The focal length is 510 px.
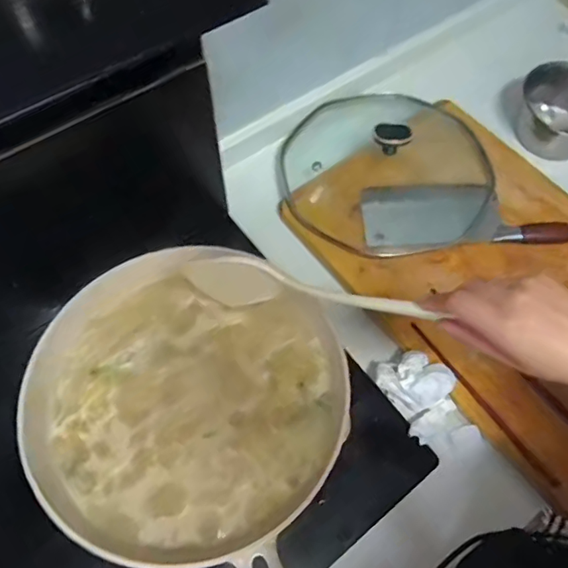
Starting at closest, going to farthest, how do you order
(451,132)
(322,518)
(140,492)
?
(140,492) < (322,518) < (451,132)

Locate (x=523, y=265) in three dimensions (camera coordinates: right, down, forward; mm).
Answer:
(332, -26, 690)

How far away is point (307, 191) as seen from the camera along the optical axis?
736 millimetres

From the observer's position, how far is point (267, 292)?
56.2 cm

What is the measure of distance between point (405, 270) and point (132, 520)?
44.7cm

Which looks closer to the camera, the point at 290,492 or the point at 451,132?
the point at 290,492

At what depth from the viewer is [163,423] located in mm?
508

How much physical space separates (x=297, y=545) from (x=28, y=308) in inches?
16.14

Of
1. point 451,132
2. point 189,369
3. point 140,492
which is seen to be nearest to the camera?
point 140,492

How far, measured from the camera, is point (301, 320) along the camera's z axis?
55.7cm

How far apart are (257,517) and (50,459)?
0.202 m

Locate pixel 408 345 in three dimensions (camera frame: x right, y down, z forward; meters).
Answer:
(0.162, 0.080, 0.653)

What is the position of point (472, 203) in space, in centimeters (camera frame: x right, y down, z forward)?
(26.9, -11.5, 71.4)

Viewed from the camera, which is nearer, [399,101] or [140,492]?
[140,492]

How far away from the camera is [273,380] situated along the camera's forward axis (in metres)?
0.530

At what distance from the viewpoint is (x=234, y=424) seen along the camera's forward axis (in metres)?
0.499

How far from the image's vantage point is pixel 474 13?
0.861 m

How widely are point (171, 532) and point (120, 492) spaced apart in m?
0.061

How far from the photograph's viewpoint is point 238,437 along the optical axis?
495 millimetres

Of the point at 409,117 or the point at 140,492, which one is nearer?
the point at 140,492

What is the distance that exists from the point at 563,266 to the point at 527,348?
0.410m

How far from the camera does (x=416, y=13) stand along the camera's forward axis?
0.810 metres

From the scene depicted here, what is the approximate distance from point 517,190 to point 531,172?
0.034 metres
